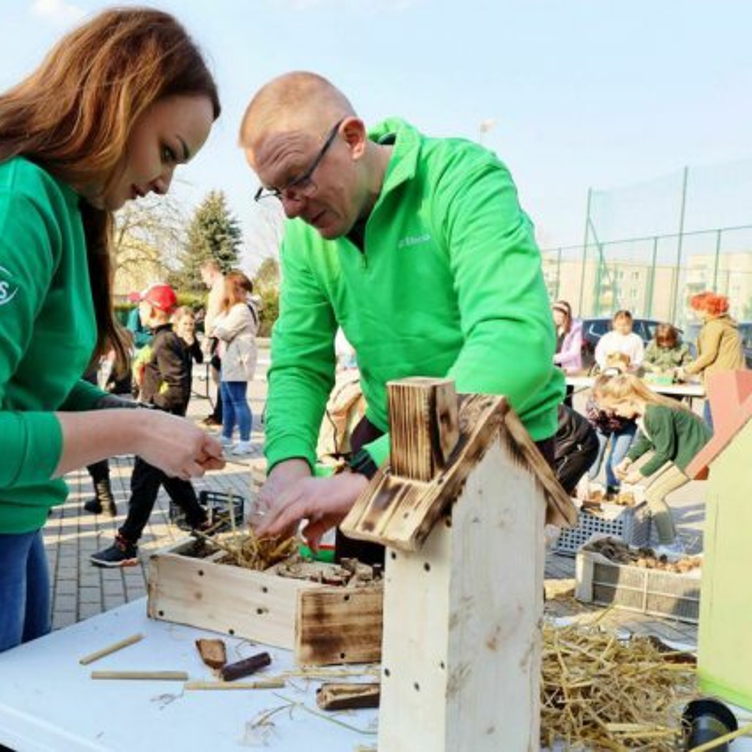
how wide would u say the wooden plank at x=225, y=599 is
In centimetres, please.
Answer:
roughly 8.5 cm
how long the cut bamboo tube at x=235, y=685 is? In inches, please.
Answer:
Probably 4.4 in.
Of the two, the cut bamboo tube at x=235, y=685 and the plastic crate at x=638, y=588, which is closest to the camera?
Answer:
Closer: the cut bamboo tube
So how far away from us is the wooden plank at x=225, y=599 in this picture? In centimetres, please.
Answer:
Approximately 151.0 cm.
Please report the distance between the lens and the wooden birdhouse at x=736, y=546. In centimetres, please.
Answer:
The camera is 142.5 cm from the wooden birdhouse at x=736, y=546.
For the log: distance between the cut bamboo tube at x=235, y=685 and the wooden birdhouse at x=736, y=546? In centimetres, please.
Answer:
It comes to 63.9 cm.
